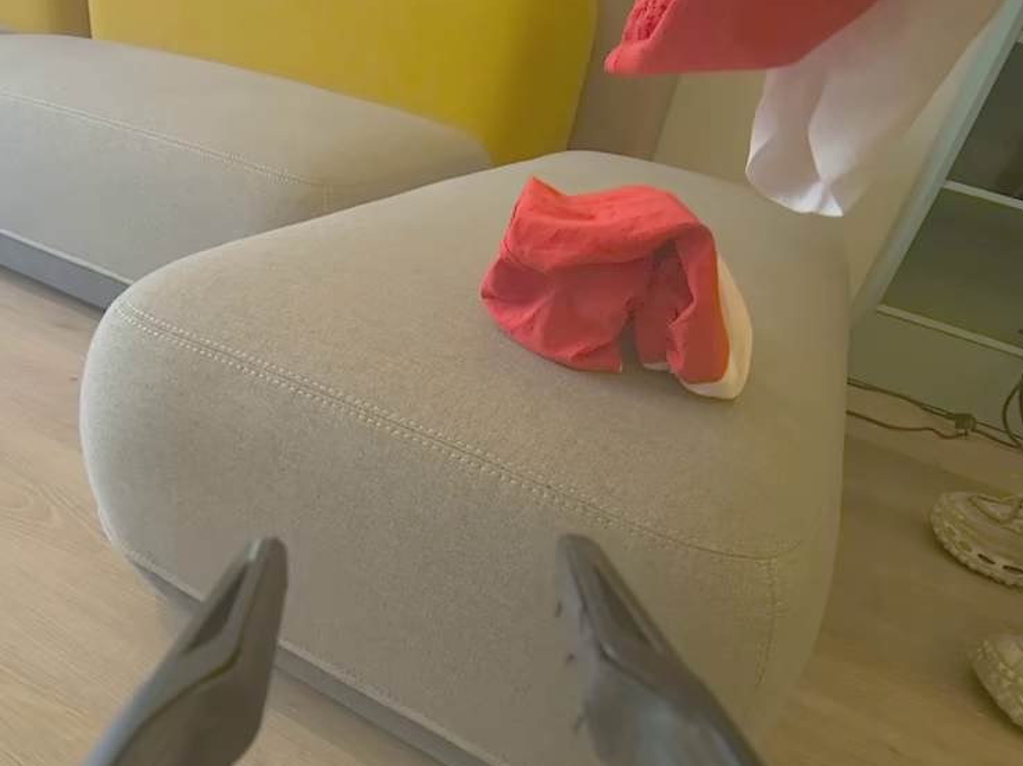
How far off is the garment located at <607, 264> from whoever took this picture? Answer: 40.6 cm from the camera.
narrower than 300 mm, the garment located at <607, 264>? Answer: yes
